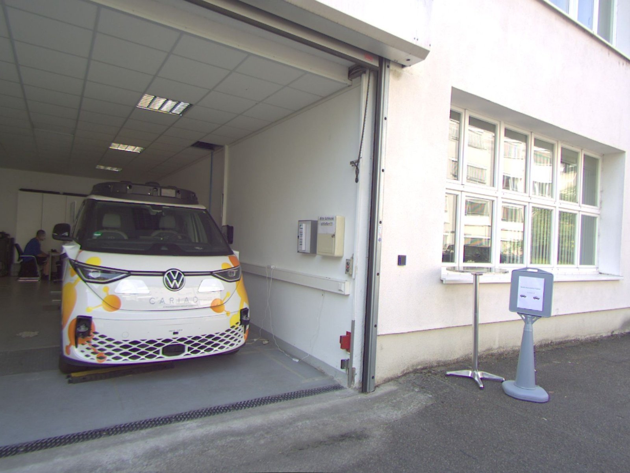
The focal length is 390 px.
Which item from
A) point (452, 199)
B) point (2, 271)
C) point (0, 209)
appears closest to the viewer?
point (452, 199)

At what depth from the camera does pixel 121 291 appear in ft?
11.6

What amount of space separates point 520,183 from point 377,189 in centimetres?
336

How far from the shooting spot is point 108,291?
3.51 metres

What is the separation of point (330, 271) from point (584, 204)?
5679 mm

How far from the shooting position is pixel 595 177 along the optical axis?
24.6ft

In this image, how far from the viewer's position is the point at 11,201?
11.0 m

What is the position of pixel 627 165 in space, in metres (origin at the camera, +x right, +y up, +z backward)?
(5.68, 1.24, -7.43)

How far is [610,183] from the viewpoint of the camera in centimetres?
732

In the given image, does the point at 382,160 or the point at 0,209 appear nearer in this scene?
the point at 382,160

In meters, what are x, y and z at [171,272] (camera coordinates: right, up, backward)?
(-1.45, -0.35, -3.85)

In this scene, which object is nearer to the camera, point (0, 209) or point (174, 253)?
point (174, 253)

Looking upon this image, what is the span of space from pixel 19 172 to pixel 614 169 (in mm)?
14606

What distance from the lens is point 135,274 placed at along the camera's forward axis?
371 centimetres

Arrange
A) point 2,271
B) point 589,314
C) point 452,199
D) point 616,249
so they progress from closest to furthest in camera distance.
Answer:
point 452,199 → point 589,314 → point 616,249 → point 2,271

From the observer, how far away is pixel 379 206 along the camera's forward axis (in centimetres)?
392

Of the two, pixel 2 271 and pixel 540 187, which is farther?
pixel 2 271

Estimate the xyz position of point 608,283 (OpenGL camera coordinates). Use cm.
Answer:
(514, -80, -711)

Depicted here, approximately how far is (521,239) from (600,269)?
248cm

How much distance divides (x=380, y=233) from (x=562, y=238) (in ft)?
16.7

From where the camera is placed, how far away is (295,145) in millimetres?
4973

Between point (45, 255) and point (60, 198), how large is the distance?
6.82ft

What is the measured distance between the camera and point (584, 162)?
7667 mm
